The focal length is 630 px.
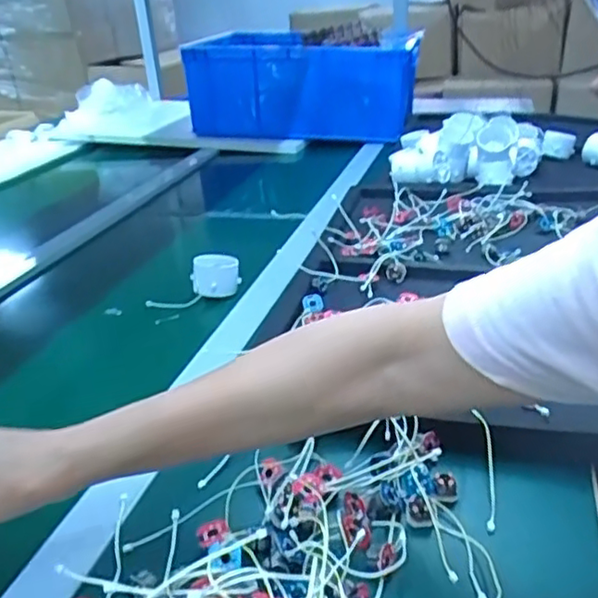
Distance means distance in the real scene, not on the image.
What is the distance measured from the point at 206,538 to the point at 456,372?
185 mm

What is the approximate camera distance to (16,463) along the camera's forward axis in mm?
334

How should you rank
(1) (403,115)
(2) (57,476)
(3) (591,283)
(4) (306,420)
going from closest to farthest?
(3) (591,283)
(2) (57,476)
(4) (306,420)
(1) (403,115)

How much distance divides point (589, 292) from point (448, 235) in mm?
545

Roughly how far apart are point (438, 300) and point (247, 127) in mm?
1105

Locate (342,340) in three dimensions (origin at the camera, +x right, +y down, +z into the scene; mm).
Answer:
(26, 24, 374)

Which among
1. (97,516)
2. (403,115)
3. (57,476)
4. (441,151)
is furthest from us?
(403,115)

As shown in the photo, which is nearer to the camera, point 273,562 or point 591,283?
point 591,283

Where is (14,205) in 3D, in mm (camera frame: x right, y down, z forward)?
(-607, -200, 1345)

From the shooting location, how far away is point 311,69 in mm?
1257

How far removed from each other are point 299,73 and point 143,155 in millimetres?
437

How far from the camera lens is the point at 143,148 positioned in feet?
4.862

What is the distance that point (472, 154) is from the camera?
3.239 feet

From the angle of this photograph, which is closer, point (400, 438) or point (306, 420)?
point (306, 420)

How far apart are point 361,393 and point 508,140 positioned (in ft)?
2.415

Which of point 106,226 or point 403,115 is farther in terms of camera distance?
point 403,115

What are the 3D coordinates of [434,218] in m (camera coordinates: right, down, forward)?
(0.179, -0.106, 0.832)

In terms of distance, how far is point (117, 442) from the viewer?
34.7 centimetres

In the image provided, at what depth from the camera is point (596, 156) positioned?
106.0cm

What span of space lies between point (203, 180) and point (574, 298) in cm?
106.8

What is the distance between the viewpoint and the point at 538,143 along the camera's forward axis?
3.620 ft

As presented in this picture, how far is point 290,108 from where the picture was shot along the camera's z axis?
1.402 metres

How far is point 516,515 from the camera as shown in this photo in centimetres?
41.0
